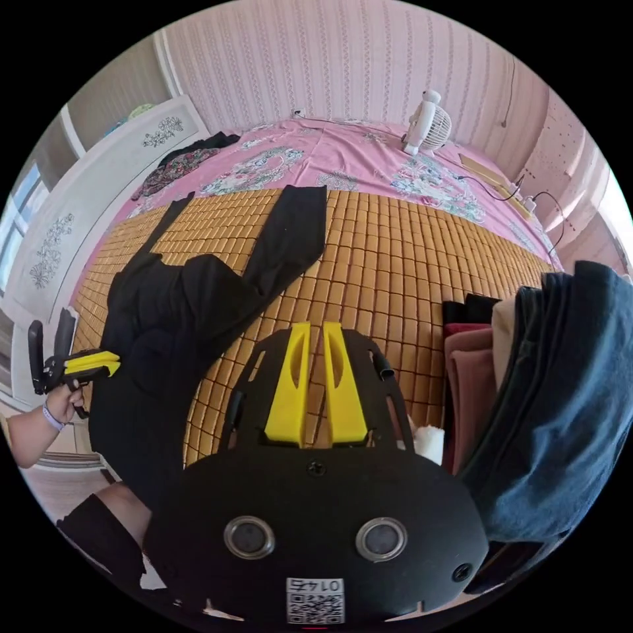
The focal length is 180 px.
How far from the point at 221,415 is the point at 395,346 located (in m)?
0.25

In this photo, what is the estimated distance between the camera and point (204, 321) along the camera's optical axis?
254 millimetres

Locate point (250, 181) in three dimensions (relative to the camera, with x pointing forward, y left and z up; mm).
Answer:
(415, 189, 401)

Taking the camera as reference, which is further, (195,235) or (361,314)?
(195,235)

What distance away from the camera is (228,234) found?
329 millimetres

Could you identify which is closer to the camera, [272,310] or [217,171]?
[272,310]

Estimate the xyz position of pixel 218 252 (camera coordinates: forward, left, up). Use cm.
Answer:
(31.6, 19.3, 13.7)

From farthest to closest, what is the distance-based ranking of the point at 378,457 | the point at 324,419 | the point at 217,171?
the point at 217,171 → the point at 324,419 → the point at 378,457

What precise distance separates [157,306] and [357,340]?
0.37 meters

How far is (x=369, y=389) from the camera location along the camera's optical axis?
7.3 centimetres

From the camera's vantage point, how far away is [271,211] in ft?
1.10

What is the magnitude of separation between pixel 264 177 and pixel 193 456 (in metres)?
0.65

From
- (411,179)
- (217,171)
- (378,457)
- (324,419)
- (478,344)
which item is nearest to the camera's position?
(378,457)

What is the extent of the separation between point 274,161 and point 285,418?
694 millimetres

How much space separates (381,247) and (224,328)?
281mm

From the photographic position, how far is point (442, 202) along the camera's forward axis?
336 millimetres

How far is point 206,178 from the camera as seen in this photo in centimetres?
47.3

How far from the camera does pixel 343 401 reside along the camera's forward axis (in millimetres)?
69

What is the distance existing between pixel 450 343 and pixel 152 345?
0.44 m

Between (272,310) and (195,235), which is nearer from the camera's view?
(272,310)

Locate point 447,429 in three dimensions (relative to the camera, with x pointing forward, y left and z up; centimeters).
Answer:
(18.0, -16.8, -13.7)

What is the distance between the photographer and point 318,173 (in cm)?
39.6

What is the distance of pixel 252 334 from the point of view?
25.2cm
